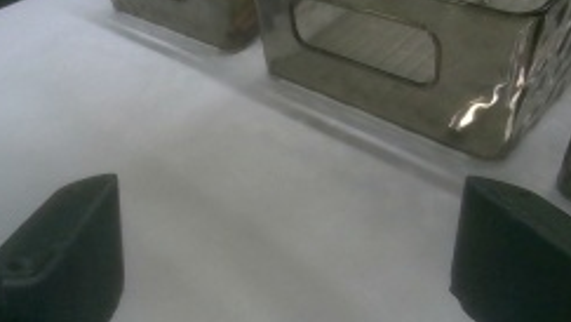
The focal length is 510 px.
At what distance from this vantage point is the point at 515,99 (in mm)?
221

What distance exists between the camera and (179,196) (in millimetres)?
254

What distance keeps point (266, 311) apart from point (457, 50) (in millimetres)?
131

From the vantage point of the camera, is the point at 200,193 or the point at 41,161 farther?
the point at 41,161

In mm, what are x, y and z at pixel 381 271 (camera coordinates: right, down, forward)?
(38, 45, 210)

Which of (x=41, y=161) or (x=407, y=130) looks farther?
(x=41, y=161)

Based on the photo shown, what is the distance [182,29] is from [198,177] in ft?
0.49

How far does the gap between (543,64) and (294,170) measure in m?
0.12

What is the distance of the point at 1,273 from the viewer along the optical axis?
0.209 ft

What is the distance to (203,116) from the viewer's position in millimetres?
298

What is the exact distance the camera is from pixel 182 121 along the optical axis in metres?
0.30

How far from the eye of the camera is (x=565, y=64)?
24.8 centimetres

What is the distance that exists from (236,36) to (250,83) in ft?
0.14

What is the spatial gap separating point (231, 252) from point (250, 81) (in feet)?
0.42

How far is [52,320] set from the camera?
0.218 feet

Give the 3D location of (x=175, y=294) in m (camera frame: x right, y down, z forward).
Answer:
(-0.047, 0.057, 0.211)

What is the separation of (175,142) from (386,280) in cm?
14.1

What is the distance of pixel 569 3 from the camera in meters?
0.21

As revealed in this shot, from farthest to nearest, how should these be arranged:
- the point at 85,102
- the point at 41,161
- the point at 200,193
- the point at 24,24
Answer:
1. the point at 24,24
2. the point at 85,102
3. the point at 41,161
4. the point at 200,193

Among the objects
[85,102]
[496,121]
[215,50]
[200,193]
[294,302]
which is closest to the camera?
[294,302]

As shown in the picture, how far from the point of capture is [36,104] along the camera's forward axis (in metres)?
0.33

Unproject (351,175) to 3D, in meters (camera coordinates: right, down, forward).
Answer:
(0.031, 0.007, 0.250)

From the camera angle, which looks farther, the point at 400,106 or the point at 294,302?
the point at 400,106
